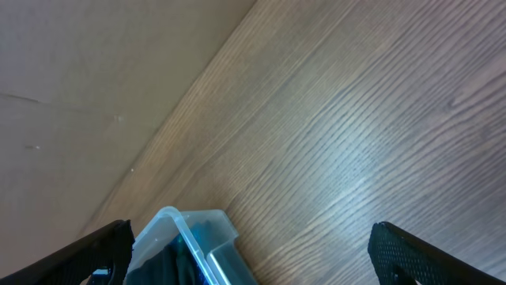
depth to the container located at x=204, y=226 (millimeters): 434
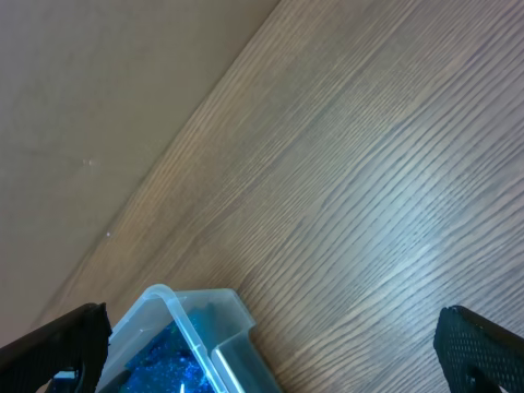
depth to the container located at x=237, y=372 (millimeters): 390
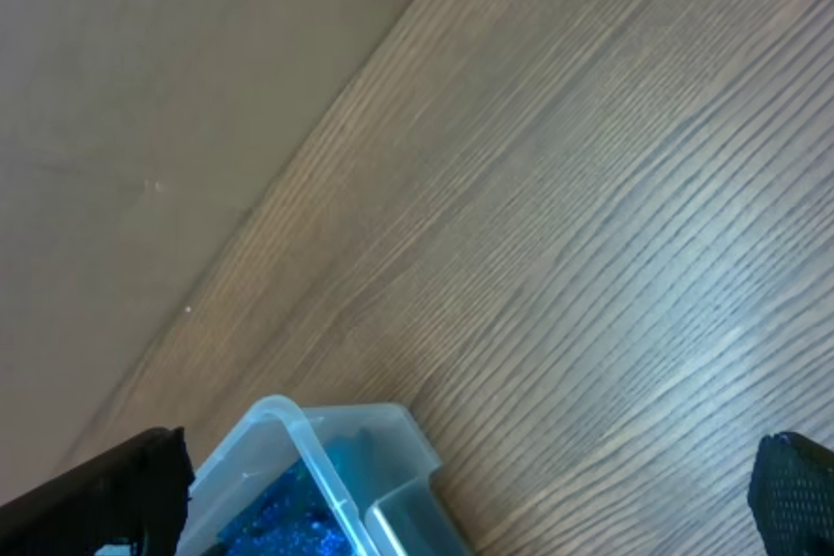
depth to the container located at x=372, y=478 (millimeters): 419
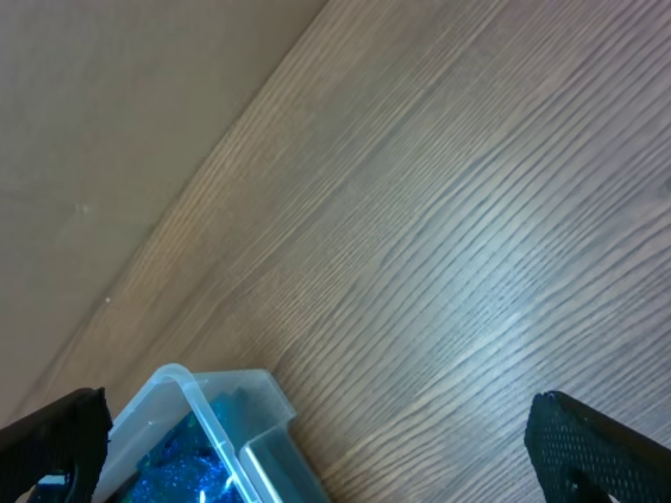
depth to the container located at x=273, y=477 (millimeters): 390
